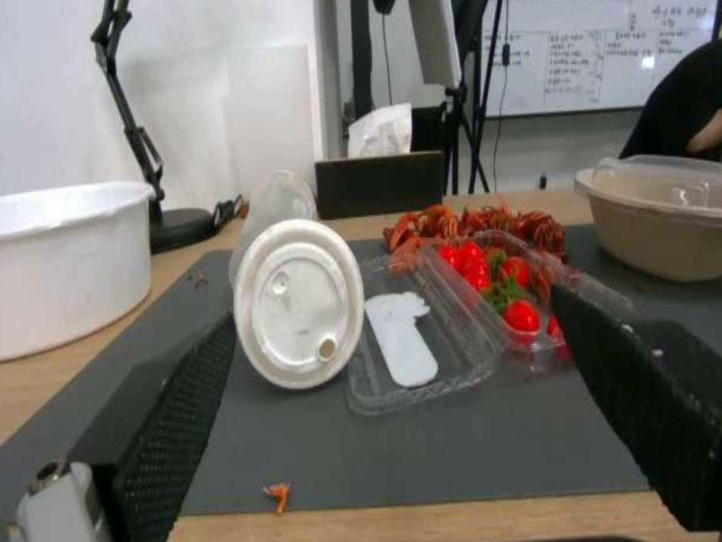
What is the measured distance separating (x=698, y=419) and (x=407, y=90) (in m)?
2.62

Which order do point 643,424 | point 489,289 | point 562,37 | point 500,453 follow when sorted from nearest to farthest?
point 643,424, point 500,453, point 489,289, point 562,37

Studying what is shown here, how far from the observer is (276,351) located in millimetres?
267

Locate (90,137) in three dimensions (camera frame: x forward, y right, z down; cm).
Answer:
(71.3, -51.6, -19.2)

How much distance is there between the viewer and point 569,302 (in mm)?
109

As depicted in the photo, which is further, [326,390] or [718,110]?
[718,110]

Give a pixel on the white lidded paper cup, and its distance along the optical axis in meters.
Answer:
(300, 301), 0.264 meters

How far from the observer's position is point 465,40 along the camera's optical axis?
1226 mm

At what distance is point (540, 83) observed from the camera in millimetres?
2391

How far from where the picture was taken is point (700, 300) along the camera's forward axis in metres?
0.34

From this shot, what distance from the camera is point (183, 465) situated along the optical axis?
0.08m

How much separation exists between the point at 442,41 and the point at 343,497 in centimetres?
123.5

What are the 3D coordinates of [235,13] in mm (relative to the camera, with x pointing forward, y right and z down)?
(669, -223, -343)

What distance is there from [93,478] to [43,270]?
1.260 ft

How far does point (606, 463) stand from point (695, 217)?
22.5 cm

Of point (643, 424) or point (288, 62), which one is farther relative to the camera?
point (288, 62)

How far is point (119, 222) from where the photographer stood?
0.39m

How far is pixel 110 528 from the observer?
0.07 meters
